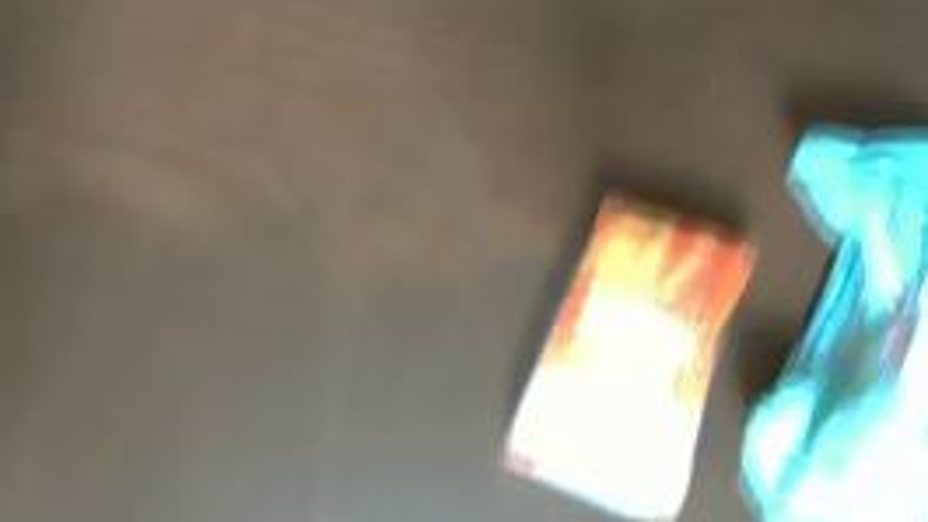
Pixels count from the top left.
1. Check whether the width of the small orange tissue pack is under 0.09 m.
Yes
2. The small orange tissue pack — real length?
0.079 m
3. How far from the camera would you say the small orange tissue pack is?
0.302 m
